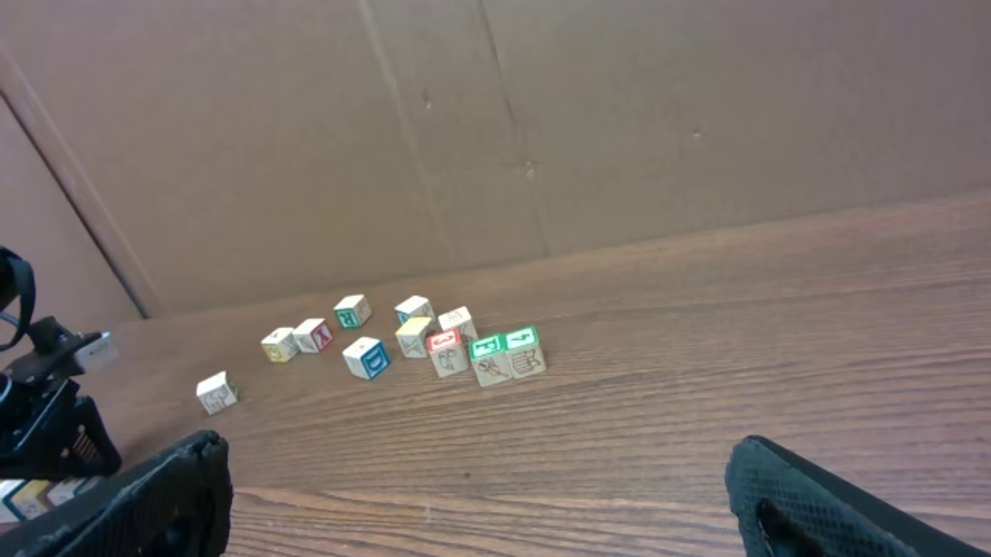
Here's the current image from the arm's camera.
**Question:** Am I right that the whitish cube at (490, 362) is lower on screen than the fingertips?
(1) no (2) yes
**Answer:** (1) no

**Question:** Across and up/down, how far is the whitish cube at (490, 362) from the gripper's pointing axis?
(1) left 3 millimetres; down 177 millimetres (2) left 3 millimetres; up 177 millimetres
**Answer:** (1) left 3 millimetres; down 177 millimetres

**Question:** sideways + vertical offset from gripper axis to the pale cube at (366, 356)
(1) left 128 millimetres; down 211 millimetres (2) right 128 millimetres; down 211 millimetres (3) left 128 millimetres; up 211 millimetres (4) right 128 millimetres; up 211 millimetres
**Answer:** (1) left 128 millimetres; down 211 millimetres

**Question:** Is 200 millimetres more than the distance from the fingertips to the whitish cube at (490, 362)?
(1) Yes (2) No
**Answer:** (2) No

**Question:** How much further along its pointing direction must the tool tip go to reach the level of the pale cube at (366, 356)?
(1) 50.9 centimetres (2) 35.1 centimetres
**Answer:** (2) 35.1 centimetres

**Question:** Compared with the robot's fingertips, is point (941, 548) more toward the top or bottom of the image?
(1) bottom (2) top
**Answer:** (1) bottom

